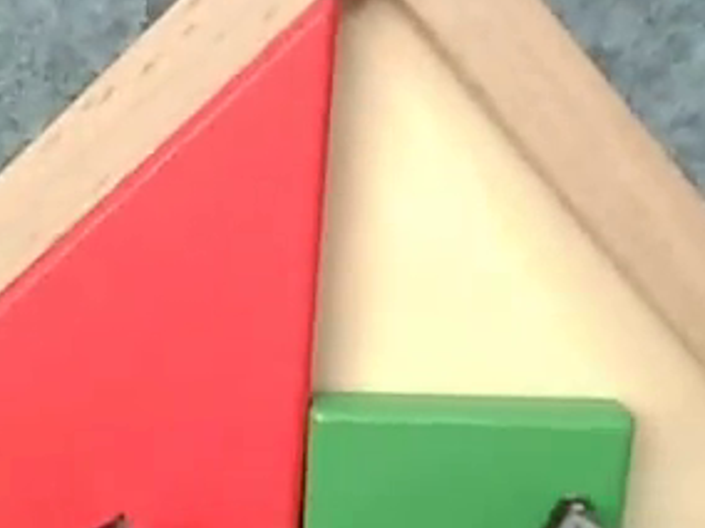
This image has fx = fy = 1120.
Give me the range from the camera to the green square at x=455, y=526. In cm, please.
The green square at x=455, y=526 sits about 12.4 cm away.
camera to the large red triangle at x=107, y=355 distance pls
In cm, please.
Looks like 11.8 cm.
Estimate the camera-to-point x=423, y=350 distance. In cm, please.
Looks like 12.9 cm.
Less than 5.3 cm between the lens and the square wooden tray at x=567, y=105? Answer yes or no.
no
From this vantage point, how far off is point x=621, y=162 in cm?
12.0 cm from the camera.
